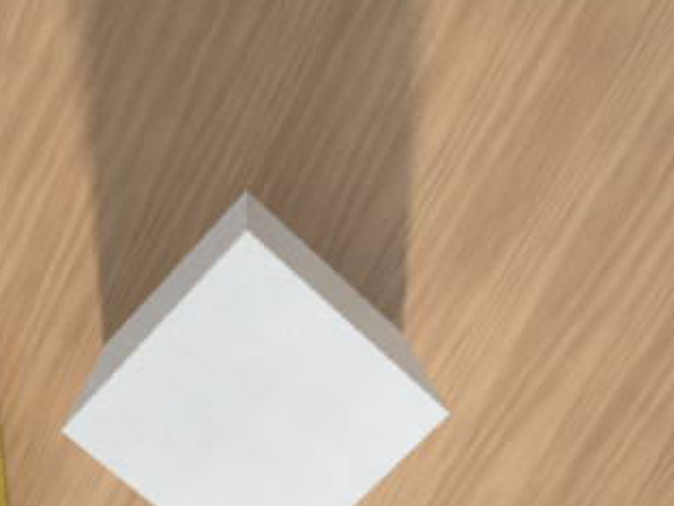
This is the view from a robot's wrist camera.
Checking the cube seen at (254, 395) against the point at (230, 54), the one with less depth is the cube seen at (254, 395).
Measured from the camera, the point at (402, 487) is 238 mm away.
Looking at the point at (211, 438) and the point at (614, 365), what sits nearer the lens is the point at (211, 438).
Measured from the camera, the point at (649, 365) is 237 mm away.
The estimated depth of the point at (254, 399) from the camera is 171 mm.
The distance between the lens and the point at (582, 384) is 236 mm.
